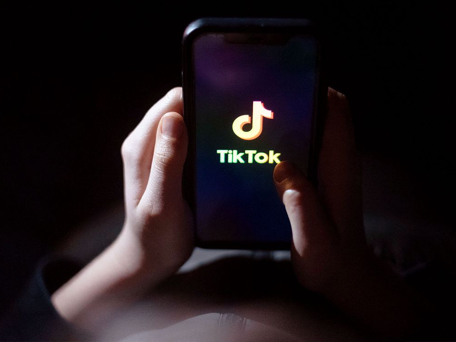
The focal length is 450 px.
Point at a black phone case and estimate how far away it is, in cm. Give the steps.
Pixel: (190, 104)
Edges: (226, 247), (253, 19)
Size in pixels = √((253 − 226)² + (247 − 19)²) = 230 px
Actual size ≈ 14.4 cm
Depth = focal length × actual size / size in pixels = 450 × 14.4 / 230 = 28.2 cm
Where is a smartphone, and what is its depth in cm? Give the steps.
Pixel: (247, 125)
Edges: (234, 247), (258, 19)
Size in pixels = √((258 − 234)² + (247 − 19)²) = 229 px
Actual size ≈ 15.1 cm
Depth = focal length × actual size / size in pixels = 450 × 15.1 / 229 = 29.7 cm
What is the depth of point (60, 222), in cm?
41.8
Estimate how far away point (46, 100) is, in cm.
41.6
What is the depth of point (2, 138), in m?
0.418
